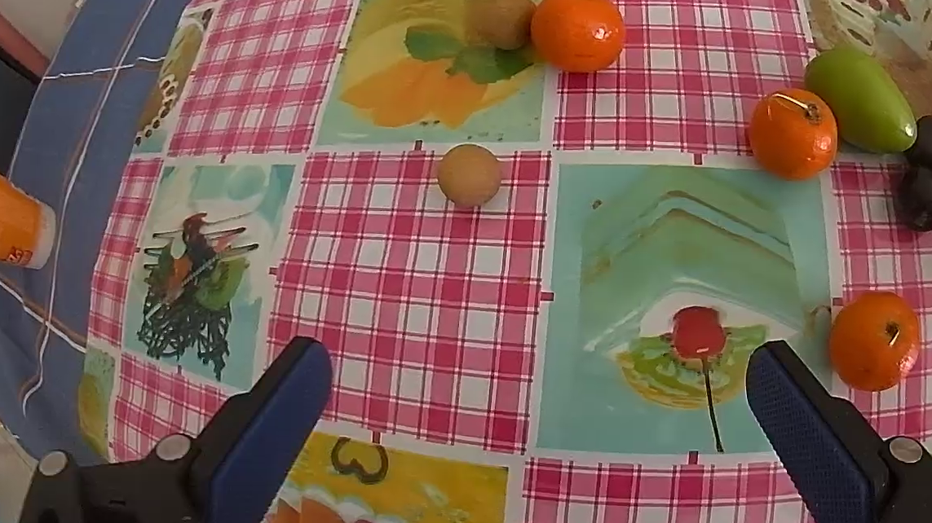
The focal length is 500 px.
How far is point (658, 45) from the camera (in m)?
0.228
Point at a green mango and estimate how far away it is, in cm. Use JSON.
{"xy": [872, 115], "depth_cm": 17.0}
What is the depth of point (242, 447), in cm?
6.5
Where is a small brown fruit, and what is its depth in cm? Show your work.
Pixel: (469, 173)
Edges: (446, 152), (492, 197)
Span in pixels = √((492 - 446)² + (197 - 152)²) = 64 px
Real span ≈ 2.6 cm
Distance = focal length × real span / span in pixels = 500 × 2.6 / 64 = 20.3 cm
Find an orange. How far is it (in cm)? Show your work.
Pixel: (577, 30)
Edges: (531, 29), (625, 29)
Span in pixels = 625 - 531 = 94 px
Real span ≈ 4.0 cm
Distance = focal length × real span / span in pixels = 500 × 4.0 / 94 = 21.3 cm
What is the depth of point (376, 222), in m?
0.216
